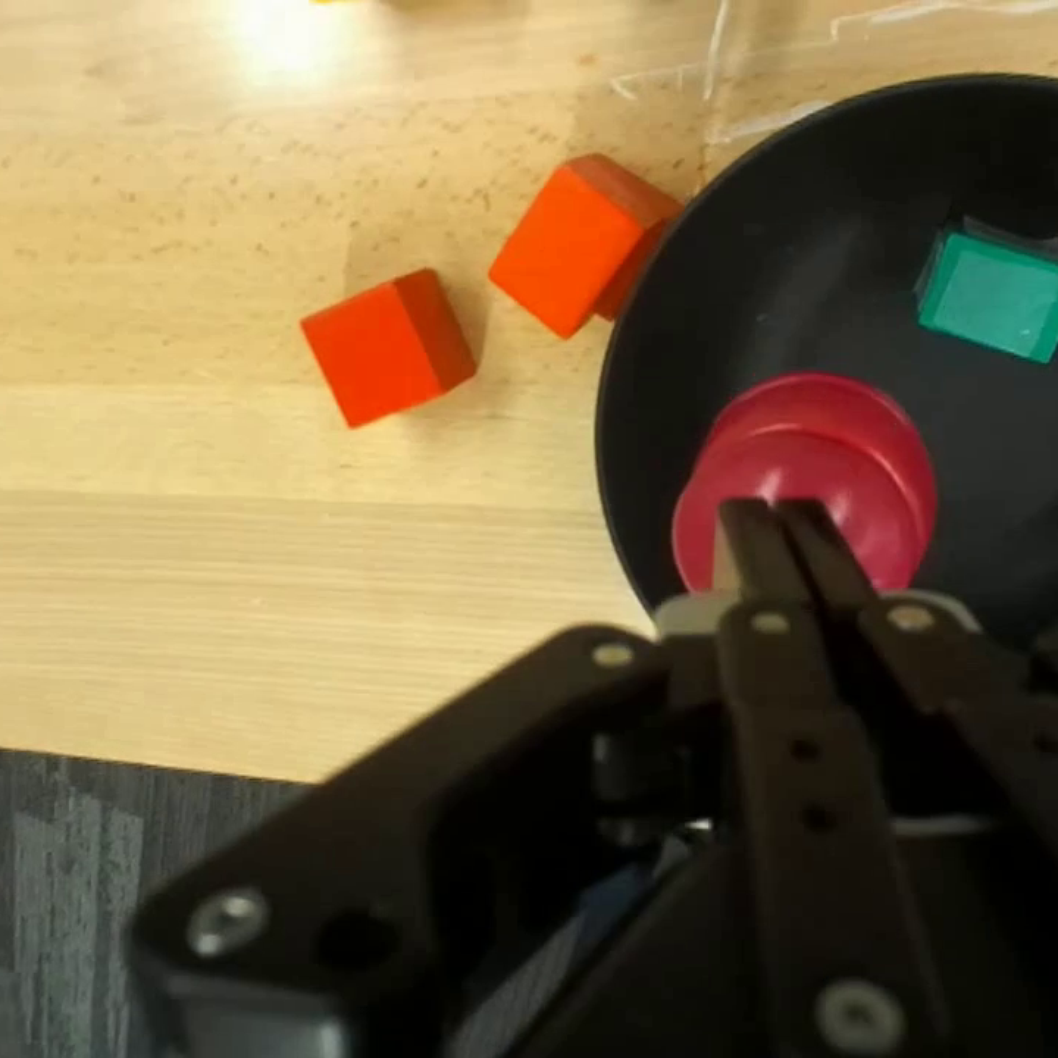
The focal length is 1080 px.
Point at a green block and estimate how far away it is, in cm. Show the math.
Position in the image: (999, 300)
Opposite edges: (982, 344), (1012, 248)
Span in the image = √((1012 - 982)² + (344 - 248)²) = 101 px
Actual span ≈ 2.4 cm
Distance = focal length × actual span / span in the image = 1080 × 2.4 / 101 = 25.7 cm
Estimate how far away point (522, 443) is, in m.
0.359
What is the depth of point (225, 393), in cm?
38.1
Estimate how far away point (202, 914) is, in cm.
8.2
